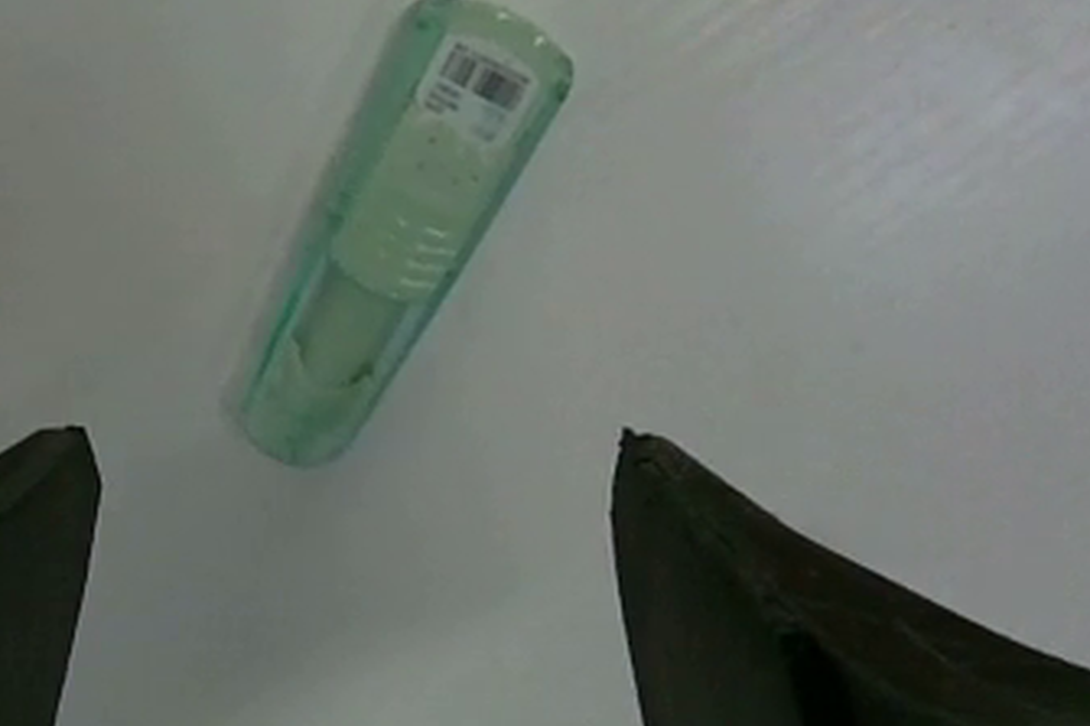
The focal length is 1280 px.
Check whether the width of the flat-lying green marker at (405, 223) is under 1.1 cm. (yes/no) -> No.
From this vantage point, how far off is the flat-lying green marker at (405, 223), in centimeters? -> 20.6 cm.
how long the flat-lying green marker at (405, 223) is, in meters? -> 0.084 m.
